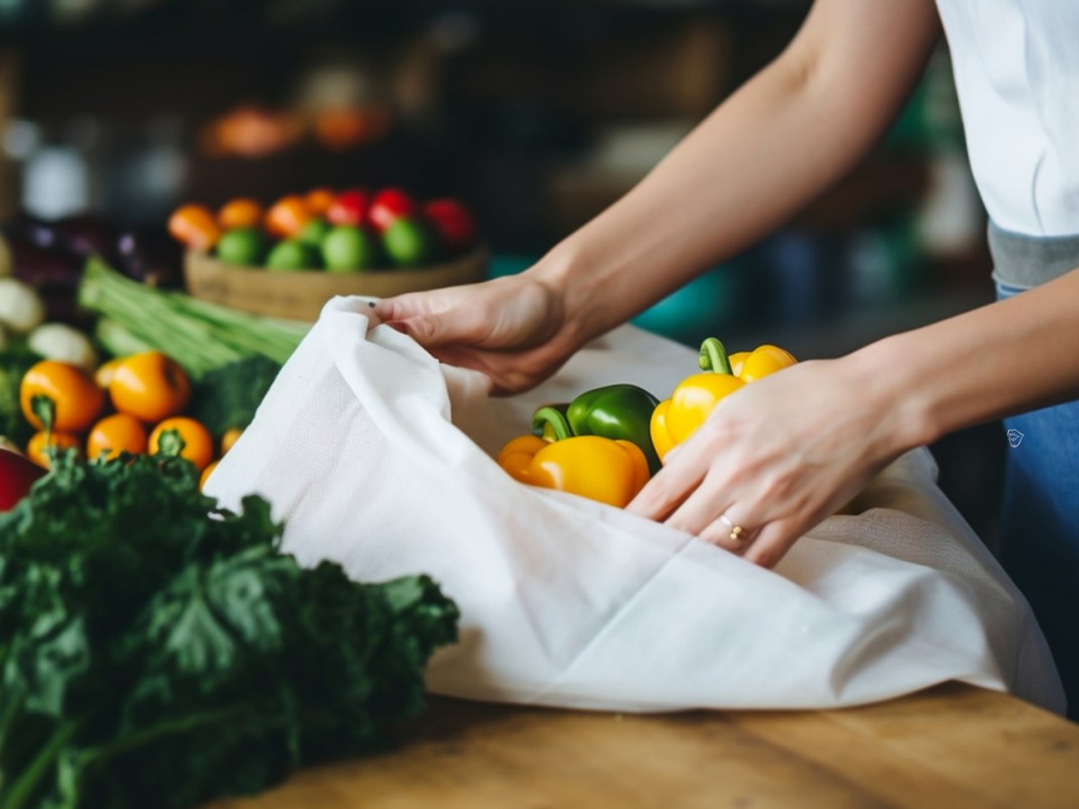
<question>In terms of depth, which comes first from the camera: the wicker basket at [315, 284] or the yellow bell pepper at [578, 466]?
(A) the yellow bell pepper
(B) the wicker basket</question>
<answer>(A)</answer>
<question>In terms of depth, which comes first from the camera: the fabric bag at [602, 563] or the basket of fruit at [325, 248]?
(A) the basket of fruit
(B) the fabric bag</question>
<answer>(B)</answer>
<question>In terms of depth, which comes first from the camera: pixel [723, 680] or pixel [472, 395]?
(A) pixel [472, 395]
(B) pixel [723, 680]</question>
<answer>(B)</answer>
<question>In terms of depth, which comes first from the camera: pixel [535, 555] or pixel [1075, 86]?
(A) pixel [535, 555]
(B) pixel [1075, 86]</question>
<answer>(A)</answer>
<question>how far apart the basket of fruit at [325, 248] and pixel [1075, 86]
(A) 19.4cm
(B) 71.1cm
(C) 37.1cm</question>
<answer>(B)</answer>
